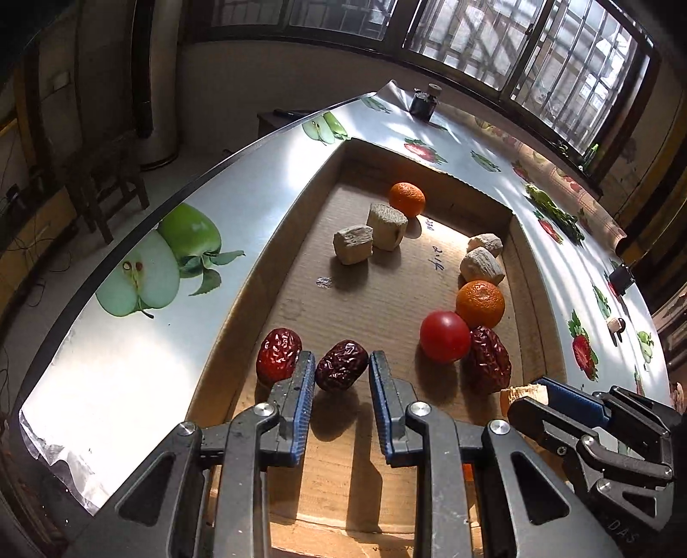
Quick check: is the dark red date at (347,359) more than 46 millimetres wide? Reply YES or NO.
NO
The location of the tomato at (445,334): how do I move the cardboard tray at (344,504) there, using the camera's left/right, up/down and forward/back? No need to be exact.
right: 56 millimetres / up: 79 millimetres / forward: 40 millimetres
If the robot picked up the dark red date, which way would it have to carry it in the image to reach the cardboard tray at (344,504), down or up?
down
